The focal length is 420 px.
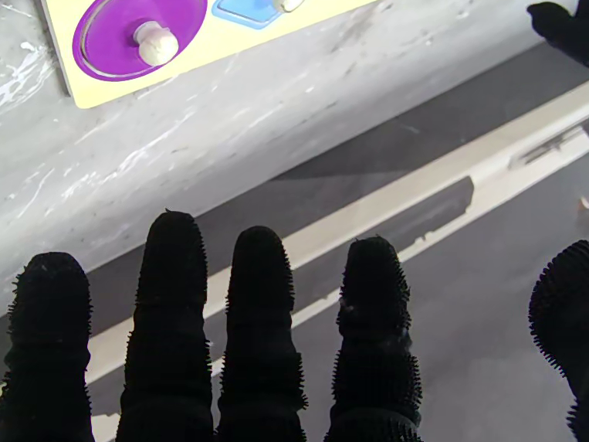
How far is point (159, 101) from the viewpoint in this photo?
0.20 m

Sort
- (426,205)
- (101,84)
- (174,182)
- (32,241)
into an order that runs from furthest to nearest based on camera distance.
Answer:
1. (426,205)
2. (174,182)
3. (32,241)
4. (101,84)

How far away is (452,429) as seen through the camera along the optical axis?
563 mm

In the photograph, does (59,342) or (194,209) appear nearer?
(59,342)

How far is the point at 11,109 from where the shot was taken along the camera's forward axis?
0.14 meters

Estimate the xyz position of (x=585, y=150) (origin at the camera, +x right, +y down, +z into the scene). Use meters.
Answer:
(0.458, -0.110, 0.720)

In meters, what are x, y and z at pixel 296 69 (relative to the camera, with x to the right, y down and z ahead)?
(0.000, -0.092, 0.264)

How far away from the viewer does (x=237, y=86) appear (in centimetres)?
23.8

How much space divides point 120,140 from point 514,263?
59.8 cm

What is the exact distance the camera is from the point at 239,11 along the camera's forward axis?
0.17 m

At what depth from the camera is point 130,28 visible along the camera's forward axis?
13.8 cm

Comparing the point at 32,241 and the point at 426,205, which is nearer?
the point at 32,241

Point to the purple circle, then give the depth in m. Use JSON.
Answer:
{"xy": [140, 34], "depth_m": 0.140}

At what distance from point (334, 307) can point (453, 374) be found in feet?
0.62

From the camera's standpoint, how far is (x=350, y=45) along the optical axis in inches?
10.99

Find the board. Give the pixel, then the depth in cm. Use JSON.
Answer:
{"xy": [221, 31], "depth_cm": 17.0}

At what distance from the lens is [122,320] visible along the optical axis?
0.43 m

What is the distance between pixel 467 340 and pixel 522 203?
225 mm

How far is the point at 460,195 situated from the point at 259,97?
0.44 m
